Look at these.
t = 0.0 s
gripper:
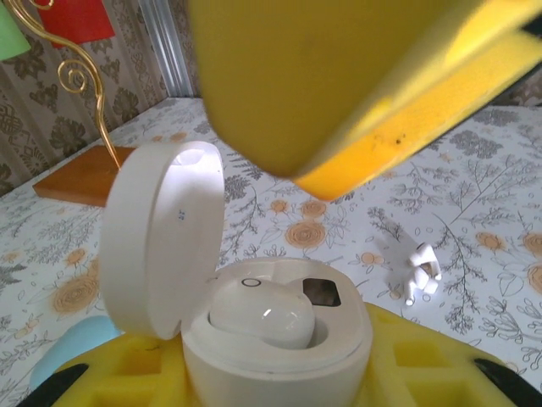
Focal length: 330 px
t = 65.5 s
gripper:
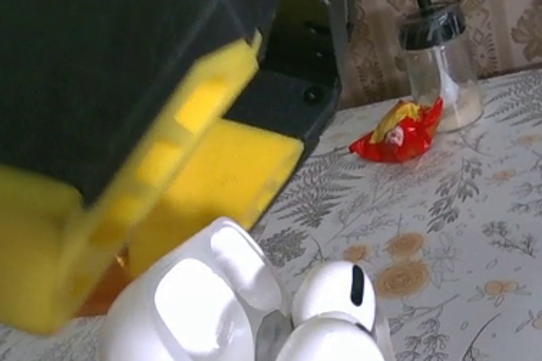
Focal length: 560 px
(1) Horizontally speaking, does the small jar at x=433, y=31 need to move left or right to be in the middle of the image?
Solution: Left
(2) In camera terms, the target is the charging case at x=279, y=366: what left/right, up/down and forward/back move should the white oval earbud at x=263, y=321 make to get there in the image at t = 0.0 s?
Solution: Right by 3 mm, down by 4 mm, back by 8 mm
